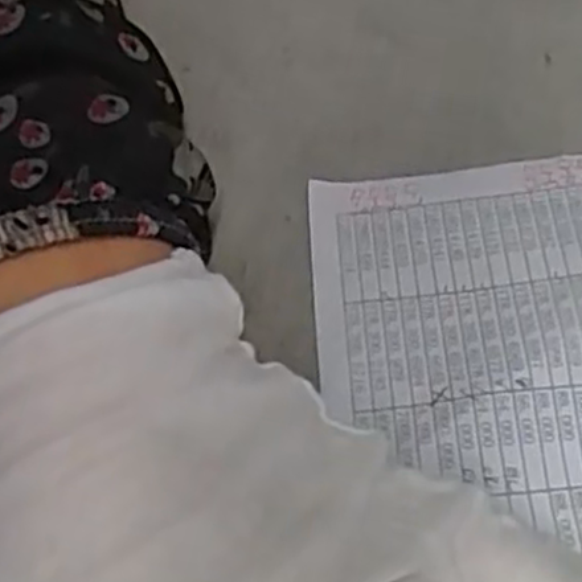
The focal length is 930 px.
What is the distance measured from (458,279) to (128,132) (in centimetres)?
9.2

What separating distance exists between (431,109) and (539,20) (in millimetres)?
52

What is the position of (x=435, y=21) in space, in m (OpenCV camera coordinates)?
(0.045, -0.083, 0.279)

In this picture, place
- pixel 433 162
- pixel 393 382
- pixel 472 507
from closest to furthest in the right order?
pixel 472 507, pixel 393 382, pixel 433 162

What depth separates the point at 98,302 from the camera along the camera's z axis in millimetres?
183

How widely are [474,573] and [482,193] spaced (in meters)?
0.102

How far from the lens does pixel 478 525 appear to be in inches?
7.54

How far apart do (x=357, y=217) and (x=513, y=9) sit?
92mm

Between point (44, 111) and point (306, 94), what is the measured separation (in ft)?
0.327

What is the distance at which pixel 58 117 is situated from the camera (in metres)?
0.191

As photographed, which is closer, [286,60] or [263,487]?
[263,487]

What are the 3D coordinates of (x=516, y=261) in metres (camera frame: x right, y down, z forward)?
(0.058, -0.008, 0.237)

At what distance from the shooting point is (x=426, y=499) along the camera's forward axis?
19.4 centimetres

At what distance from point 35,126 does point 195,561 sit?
0.291 ft

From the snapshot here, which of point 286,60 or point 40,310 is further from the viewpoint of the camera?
point 286,60

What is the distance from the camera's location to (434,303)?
0.235 metres

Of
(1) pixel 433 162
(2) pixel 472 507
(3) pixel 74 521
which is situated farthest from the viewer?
(1) pixel 433 162

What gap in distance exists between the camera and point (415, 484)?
0.197 m

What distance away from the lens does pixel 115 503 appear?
0.568 ft

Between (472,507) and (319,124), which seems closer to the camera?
(472,507)

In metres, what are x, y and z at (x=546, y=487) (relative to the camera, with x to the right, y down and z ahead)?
(0.058, 0.044, 0.214)

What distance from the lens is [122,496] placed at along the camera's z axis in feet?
0.570

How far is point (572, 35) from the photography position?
0.280 metres
